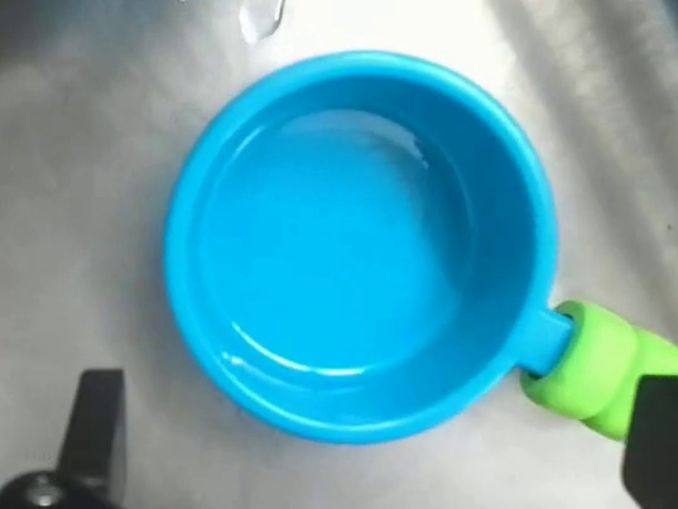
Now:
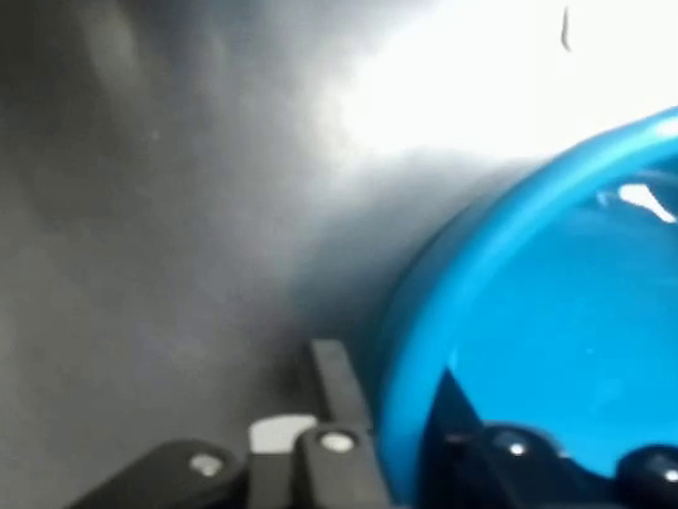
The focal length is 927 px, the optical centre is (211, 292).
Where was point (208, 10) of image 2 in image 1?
[40, 57]
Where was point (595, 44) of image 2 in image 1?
[261, 36]
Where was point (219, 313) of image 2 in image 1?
[78, 222]
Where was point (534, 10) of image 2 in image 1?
[221, 24]
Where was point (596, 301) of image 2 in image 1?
[291, 180]
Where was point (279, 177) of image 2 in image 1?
[97, 140]
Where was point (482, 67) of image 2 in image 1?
[199, 60]
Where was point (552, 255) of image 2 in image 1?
[259, 158]
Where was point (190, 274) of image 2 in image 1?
[58, 202]
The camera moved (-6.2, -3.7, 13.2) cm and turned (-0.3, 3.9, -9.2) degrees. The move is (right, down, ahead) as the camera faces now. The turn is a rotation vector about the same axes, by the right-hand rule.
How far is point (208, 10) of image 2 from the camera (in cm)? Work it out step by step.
In image 1: (40, 57)
Lens distortion: small
Without the rotation = (40, 57) rotated by (0.3, -3.9, 9.2) degrees = (15, 19)
Shift in x = 15 - 208 = -193 px
Pixels from centre = 15 - 211 = -196 px
Depth = (focal length · move right - pixels from centre · move ahead) / shift = (927 · (-6.2) - (-196) · 13.2) / (-193) = (-5747.4 - (-2587.2)) / (-193) = -3160.2 / (-193) = 16.4 cm
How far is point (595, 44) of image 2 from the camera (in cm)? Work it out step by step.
In image 1: (261, 36)
Lens distortion: small
Without the rotation = (261, 36) rotated by (0.3, -3.9, 9.2) degrees = (239, 38)
Shift in x = 239 - 595 = -356 px
Pixels from centre = 239 - 211 = 28 px
Depth = (focal length · move right - pixels from centre · move ahead) / shift = (927 · (-6.2) - 28 · 13.2) / (-356) = (-5747.4 - 369.6) / (-356) = -6117 / (-356) = 17.2 cm
